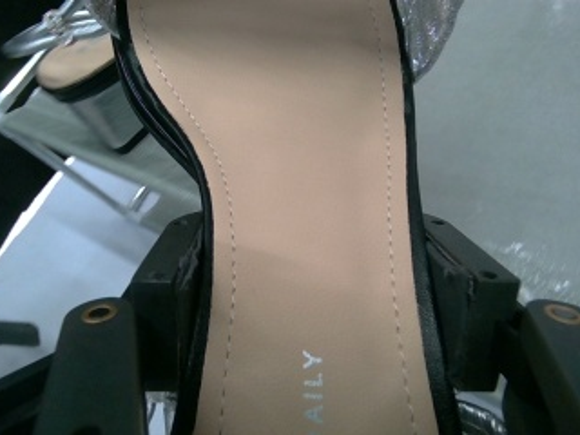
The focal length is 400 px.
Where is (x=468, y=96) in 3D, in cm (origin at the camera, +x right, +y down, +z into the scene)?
(17.6, -11.9, 39.6)

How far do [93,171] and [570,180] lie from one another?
1.743 ft

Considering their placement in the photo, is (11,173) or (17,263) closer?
(17,263)

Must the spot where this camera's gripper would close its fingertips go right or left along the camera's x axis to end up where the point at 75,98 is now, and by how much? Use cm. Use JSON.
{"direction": "left", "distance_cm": 16.9}

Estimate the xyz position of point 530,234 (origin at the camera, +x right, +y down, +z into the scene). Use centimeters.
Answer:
(19.4, 1.4, 32.7)

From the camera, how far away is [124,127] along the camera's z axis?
1.018 ft

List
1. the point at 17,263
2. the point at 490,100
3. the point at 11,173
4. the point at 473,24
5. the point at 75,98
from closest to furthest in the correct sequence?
the point at 75,98 < the point at 490,100 < the point at 473,24 < the point at 17,263 < the point at 11,173

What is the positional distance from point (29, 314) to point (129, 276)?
0.140 m

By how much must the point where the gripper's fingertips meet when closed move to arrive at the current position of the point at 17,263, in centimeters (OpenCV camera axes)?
(-35.5, 5.3, 37.6)

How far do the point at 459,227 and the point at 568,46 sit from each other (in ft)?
0.704

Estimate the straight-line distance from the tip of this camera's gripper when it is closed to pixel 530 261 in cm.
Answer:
27.9

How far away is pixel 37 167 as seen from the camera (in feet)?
4.175

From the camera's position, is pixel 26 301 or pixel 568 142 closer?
pixel 568 142

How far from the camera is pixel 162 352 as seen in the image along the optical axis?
0.069m

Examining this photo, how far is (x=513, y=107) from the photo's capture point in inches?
14.85

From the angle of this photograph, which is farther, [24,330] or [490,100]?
[490,100]

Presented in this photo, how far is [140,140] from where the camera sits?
1.048 ft

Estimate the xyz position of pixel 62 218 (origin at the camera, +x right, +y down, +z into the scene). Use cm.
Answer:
(-29.7, 0.1, 49.8)

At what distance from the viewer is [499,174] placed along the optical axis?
13.97 inches

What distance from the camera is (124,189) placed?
19.19 inches

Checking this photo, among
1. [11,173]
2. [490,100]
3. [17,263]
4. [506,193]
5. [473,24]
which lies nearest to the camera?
[506,193]

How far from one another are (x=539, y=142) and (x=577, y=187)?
0.168 ft

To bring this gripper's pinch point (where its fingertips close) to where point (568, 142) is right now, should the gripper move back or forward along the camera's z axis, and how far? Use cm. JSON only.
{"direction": "forward", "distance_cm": 23.7}

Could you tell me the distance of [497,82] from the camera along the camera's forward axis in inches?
15.49

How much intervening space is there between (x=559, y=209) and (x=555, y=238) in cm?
2.6

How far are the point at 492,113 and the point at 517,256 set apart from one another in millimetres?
143

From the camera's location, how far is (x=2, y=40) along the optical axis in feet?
3.480
